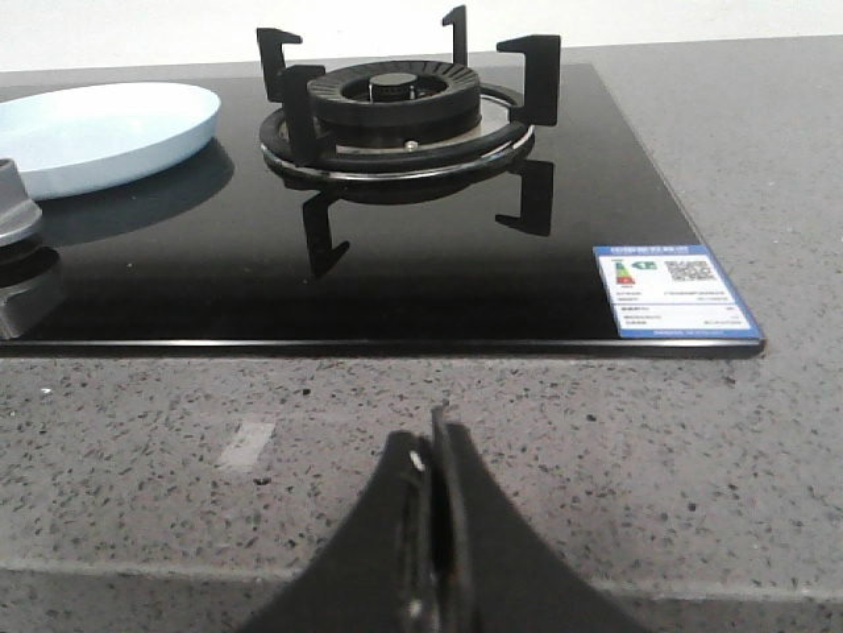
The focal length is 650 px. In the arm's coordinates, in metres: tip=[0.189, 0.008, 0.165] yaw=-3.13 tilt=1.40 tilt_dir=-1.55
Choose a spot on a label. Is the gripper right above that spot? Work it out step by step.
Label: at (673, 293)
Spot straight below the gripper: below the image
Error right in the image ~ 0.088 m
Error up in the image ~ 0.127 m
Image right, in the arm's axes = (cos(yaw), sin(yaw)) = (cos(-3.13), sin(-3.13)) = (-1.000, -0.012)
Image up, in the arm's axes = (-sin(yaw), cos(yaw)) = (0.012, -1.000)
Move = error right * image right + error up * image up = 0.088 * (-1.000, -0.012) + 0.127 * (0.012, -1.000) = (-0.086, -0.128) m
New position = tip + move = (0.189, 0.008) + (-0.086, -0.128) = (0.103, -0.120) m
Distance to move = sqrt((-0.086)**2 + (-0.128)**2) = 0.154 m
Lined up (within 0.02 m)? 0.154 >= 0.02, so no
